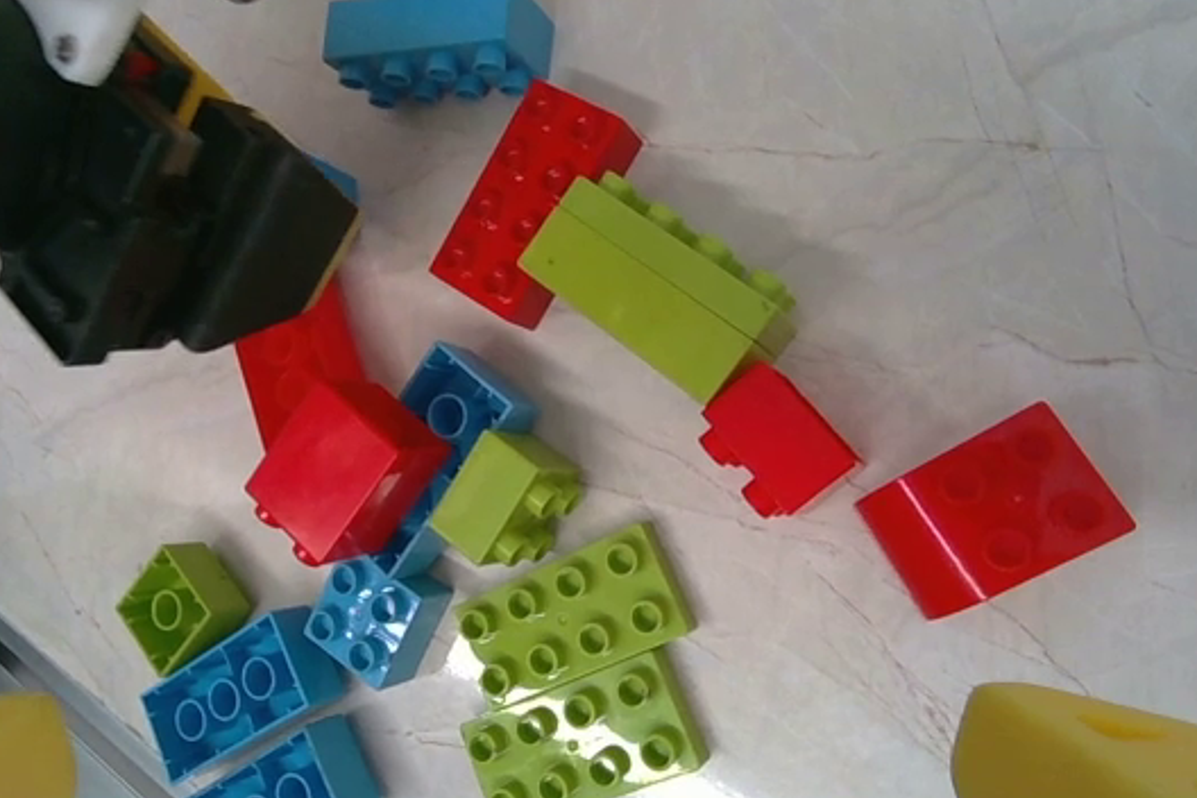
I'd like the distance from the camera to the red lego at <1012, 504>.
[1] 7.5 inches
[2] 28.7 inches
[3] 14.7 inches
1
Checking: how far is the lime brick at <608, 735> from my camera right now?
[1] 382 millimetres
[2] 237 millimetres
2
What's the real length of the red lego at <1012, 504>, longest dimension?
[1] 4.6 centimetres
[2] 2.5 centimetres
1
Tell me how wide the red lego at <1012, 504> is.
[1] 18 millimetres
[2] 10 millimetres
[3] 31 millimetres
3
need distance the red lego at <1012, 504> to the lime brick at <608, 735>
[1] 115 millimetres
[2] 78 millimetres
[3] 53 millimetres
1
